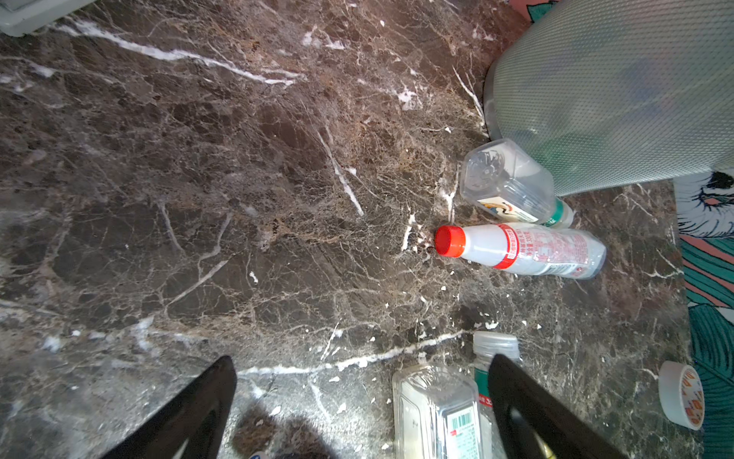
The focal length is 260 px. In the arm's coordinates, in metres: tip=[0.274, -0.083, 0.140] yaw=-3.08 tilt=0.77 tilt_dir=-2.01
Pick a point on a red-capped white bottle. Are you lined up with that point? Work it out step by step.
Red-capped white bottle: at (528, 249)
Going straight down, the gripper lands at: (289, 319)
Error right in the image ≈ 0.229 m
Error up in the image ≈ 0.055 m
Image right, in the arm's axes = (cos(yaw), sin(yaw)) = (cos(-3.08), sin(-3.08)) = (-0.998, -0.062)
Image up, in the arm's axes = (-sin(yaw), cos(yaw)) = (0.062, -0.998)
Move = error right × image right + error up × image up = 0.229 × (-0.998, -0.062) + 0.055 × (0.062, -0.998) = (-0.225, -0.069) m
Goal = tip + move = (0.274, -0.083) + (-0.225, -0.069) = (0.049, -0.152) m
Distance to move = √((-0.225)² + (-0.069)²) = 0.235 m
Lined up (within 0.02 m)? 0.235 ≥ 0.02, so no
